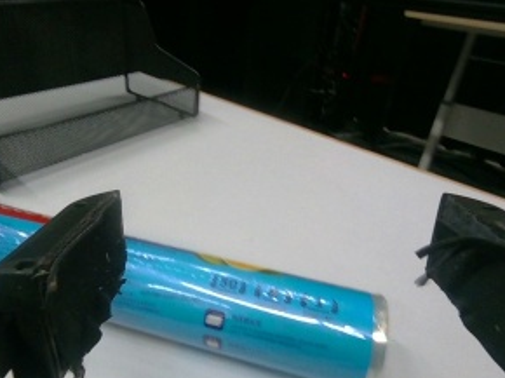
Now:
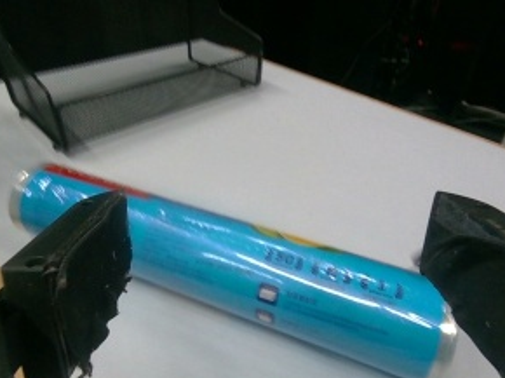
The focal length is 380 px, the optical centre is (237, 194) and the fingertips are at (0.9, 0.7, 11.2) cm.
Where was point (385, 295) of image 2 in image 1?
[323, 311]
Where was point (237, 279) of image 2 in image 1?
[184, 308]
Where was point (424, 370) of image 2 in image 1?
out of view
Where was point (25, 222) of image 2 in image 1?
out of view
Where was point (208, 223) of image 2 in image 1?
[152, 254]
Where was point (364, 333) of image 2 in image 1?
[306, 349]
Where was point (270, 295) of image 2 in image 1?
[217, 321]
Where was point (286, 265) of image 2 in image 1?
[231, 290]
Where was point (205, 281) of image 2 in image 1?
[152, 312]
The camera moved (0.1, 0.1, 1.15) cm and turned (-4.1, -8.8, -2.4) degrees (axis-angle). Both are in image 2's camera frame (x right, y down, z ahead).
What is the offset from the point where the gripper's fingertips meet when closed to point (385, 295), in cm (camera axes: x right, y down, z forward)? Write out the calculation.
Match in image 1: (323, 311)
Lens distortion: small
Without the rotation = (323, 311) rotated by (4.1, 8.8, 2.4) degrees = (380, 291)
Parallax in x = 380 - 385 = -5 px, too small to triangulate
Estimated depth ≈ 20.2 cm
Right of the camera = (x - centre x) × depth / focal length = (385 - 237) × 20.2 / 380 = 7.9 cm
Down from the camera = (y - centre y) × depth / focal length = (295 - 194) × 20.2 / 380 = 5.4 cm
From the fingertips = (right, down, depth) - fingertips = (7.9, 5.4, 20.2) - (0.9, 0.7, 11.2) = (7.0, 4.7, 9.0) cm
Between the fingers? no
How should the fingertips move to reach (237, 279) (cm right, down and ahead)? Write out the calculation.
Match in image 1: (184, 308)
Lens distortion: small
Without the rotation = (184, 308) rotated by (4.1, 8.8, 2.4) degrees = (239, 277)
Parallax in x = 239 - 237 = 2 px, too small to triangulate
Estimated depth ≈ 22.4 cm
Right of the camera = (x - centre x) × depth / focal length = (237 - 237) × 22.4 / 380 = 0.0 cm
Down from the camera = (y - centre y) × depth / focal length = (279 - 194) × 22.4 / 380 = 5.0 cm
From the fingertips = (right, down, depth) - fingertips = (0.0, 5.0, 22.4) - (0.9, 0.7, 11.2) = (-0.9, 4.3, 11.2) cm
Between the fingers? no
